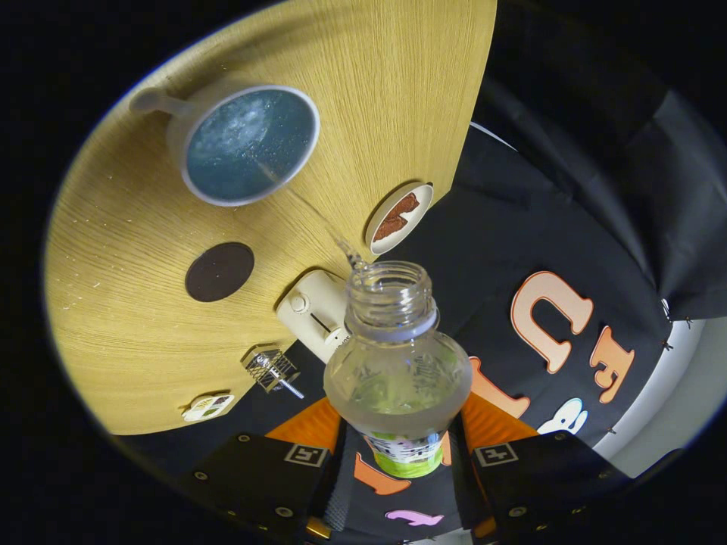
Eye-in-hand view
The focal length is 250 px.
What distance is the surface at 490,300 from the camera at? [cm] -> Somewhere near 65.0 cm.
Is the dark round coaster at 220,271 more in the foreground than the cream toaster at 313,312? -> Yes.
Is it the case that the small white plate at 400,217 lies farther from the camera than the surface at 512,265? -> No.
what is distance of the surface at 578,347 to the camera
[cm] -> It's roughly 56.1 cm from the lens.
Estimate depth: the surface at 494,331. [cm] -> Looks like 61.8 cm.
